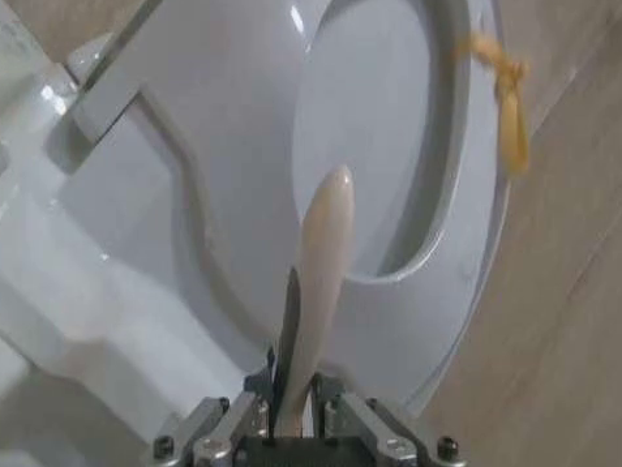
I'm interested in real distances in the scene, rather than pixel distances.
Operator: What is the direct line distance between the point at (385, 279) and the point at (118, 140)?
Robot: 260 mm
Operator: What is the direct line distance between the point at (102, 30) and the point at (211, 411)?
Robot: 521 mm
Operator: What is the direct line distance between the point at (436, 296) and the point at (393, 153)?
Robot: 137 mm
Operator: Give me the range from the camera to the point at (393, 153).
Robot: 507 mm
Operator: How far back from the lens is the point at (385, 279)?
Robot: 422 mm
